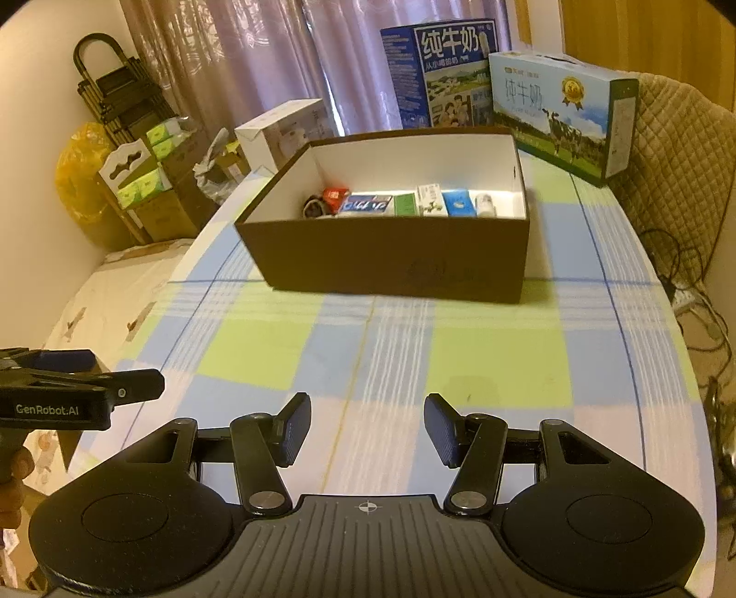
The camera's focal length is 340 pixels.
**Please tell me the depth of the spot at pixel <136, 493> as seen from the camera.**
5.0 cm or so.

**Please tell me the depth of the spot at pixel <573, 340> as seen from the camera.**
32.3 cm or so.

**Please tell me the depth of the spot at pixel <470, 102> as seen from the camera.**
56.6 cm or so.

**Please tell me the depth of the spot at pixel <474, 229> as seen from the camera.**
30.9 cm or so.

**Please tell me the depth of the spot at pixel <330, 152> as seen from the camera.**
54.0 cm or so.

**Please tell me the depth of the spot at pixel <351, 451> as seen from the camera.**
30.5 cm or so.

